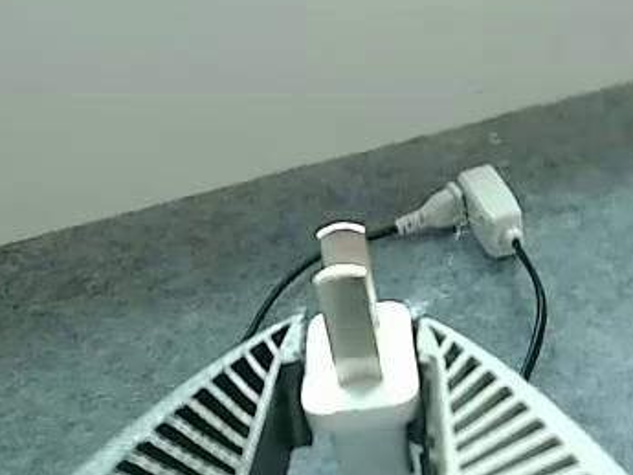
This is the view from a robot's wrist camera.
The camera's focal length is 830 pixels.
Operator: the depth at point (435, 340), in inches?
Robot: 4.9 inches.
Operator: Can you see whether point (578, 193) or point (501, 318) is farther from the camera?
Robot: Point (578, 193).
Operator: Please compute the straight-line distance between point (435, 340) and the white outlet socket near (492, 213). I need it in inches.
Robot: 11.8 inches.
Operator: point (377, 145) further from lens than the white outlet socket near (492, 213)
(yes/no)
Robot: Yes.
